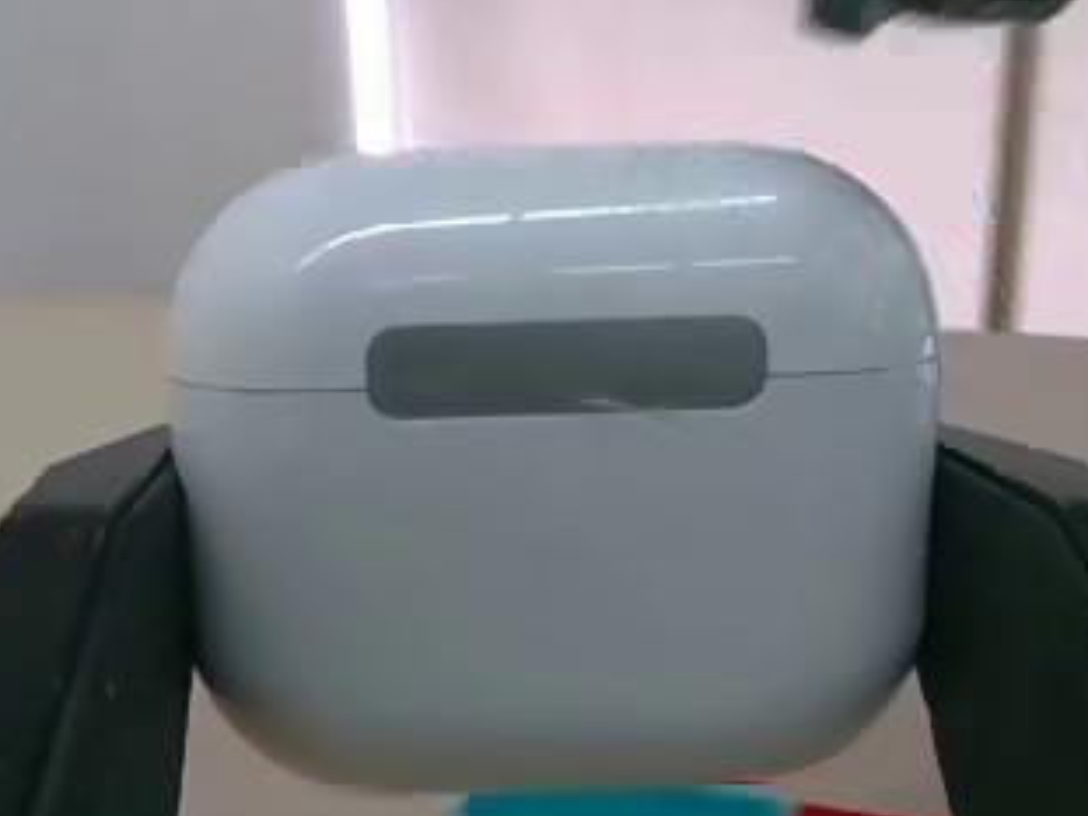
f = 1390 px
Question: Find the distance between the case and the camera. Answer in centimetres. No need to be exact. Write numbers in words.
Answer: Nine centimetres.

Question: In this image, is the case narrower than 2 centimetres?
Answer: No.

